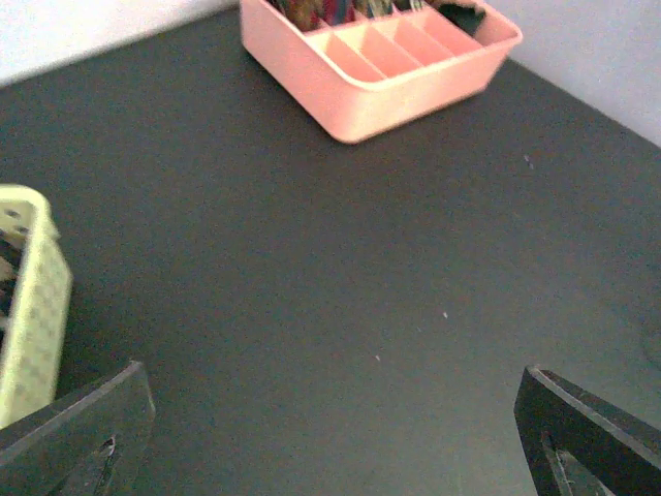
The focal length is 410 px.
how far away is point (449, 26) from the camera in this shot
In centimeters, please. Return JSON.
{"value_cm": 53.4}
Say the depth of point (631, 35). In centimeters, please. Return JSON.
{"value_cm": 57.1}
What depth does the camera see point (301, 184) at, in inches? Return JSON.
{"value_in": 16.1}
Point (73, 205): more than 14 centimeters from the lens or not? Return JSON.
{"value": true}
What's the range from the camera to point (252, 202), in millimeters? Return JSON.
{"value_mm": 385}
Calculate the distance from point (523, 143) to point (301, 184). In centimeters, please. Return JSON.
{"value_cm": 31.9}
